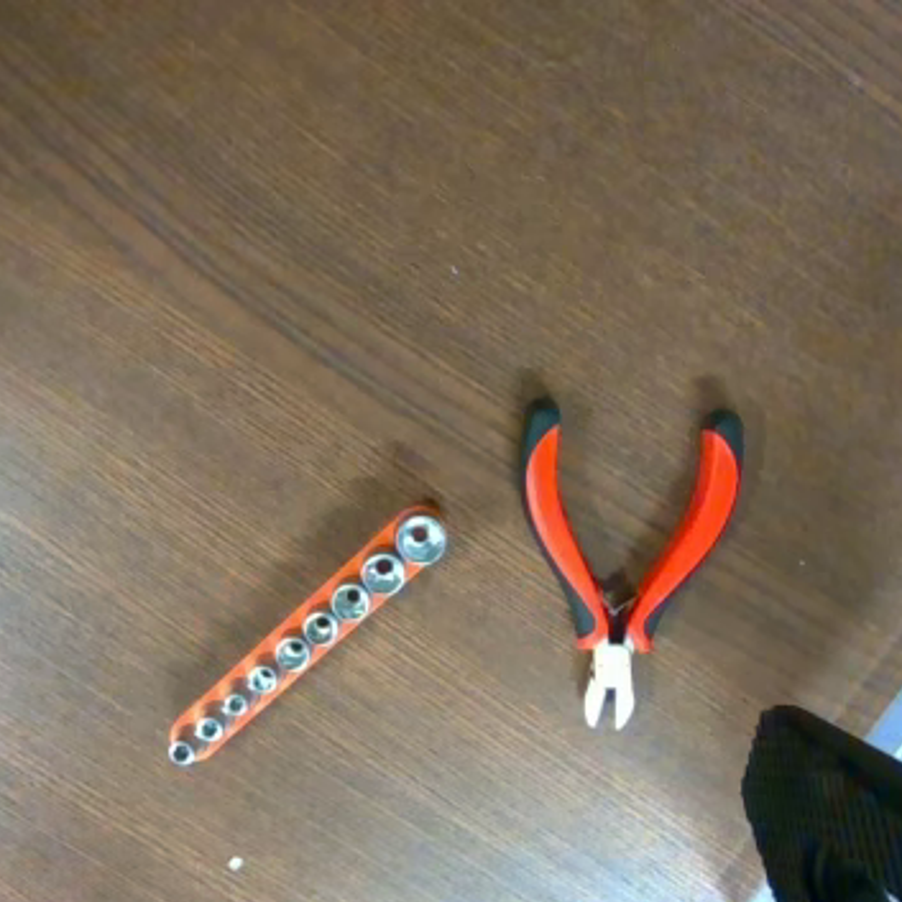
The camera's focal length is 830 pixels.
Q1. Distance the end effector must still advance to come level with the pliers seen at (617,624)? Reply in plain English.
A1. Moving straight along its axis, the tool tip reaches the level of the pliers seen at (617,624) after 15.1 centimeters.

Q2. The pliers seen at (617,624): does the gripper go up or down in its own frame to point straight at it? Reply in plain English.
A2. For pointing at the pliers seen at (617,624), the required vertical shift in the gripper's own frame is down.

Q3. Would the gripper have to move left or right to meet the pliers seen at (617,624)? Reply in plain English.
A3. To bring the tool in line with the pliers seen at (617,624), nudge it right.

